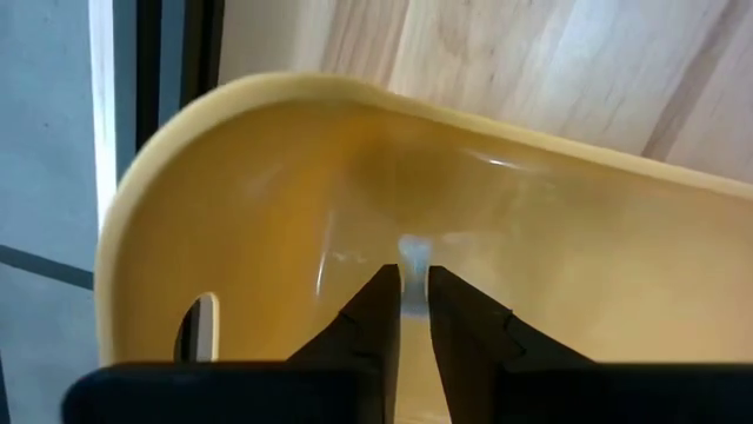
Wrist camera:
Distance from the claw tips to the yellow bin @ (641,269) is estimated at 3.1 in.
